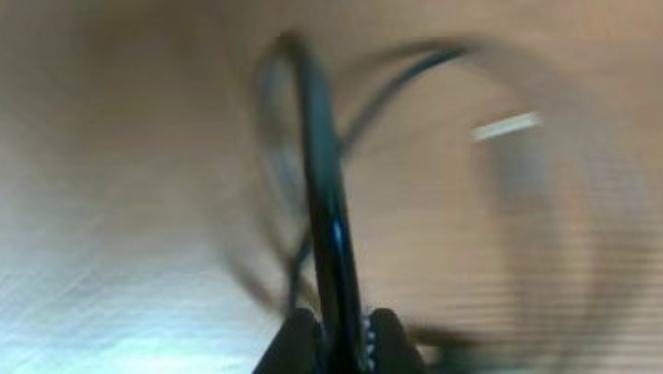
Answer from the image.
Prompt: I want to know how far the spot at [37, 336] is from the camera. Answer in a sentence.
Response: Measured from the camera, the spot at [37, 336] is 16.7cm away.

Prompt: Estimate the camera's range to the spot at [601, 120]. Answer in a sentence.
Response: The distance between the lens and the spot at [601, 120] is 22.2cm.

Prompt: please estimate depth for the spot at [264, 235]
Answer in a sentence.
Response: The estimated depth of the spot at [264, 235] from the camera is 18.5cm.

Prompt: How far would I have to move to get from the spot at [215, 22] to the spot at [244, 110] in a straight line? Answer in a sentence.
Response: In the real scene, the spot at [215, 22] and the spot at [244, 110] are separated by 2.7cm, point to point.

